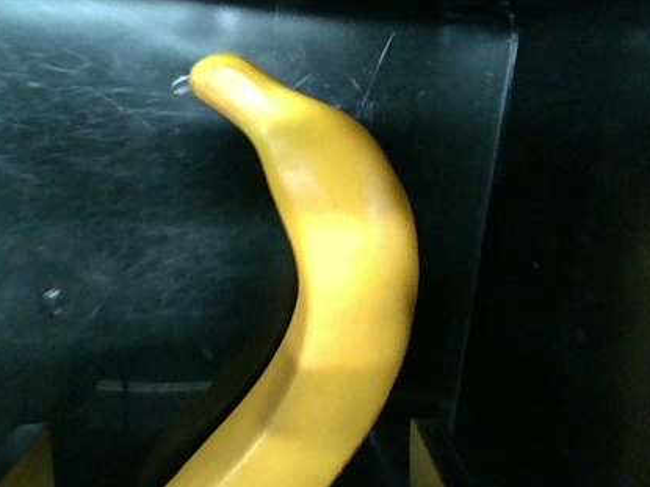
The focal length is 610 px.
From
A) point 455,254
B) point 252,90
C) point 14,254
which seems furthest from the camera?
point 455,254

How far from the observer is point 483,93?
8.03 inches

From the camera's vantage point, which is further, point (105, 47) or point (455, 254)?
point (455, 254)

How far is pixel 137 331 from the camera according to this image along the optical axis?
0.211 metres

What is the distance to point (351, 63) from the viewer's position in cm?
19.4

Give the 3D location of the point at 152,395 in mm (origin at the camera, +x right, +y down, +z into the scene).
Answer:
(-63, 55, 220)

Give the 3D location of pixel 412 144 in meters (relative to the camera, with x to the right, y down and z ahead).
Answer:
(0.029, -0.033, 0.206)

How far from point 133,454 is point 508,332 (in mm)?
142

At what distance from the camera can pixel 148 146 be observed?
7.58 inches

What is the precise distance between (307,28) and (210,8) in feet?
0.102

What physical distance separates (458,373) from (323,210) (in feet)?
0.326

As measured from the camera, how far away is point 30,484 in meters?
0.134

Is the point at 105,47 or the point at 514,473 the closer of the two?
the point at 105,47

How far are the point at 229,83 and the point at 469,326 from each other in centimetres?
12.4

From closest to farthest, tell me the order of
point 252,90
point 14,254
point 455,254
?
point 252,90, point 14,254, point 455,254

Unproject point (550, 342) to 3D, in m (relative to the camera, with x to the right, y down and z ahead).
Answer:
(0.066, 0.029, 0.186)

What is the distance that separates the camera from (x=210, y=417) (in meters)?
0.226

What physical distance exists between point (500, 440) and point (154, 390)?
12.1cm

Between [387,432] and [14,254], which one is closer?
[14,254]

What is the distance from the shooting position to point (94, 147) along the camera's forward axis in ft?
0.623

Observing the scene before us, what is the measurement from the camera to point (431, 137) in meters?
0.206

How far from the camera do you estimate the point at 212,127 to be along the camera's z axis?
0.636 feet

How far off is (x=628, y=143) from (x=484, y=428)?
0.370 feet
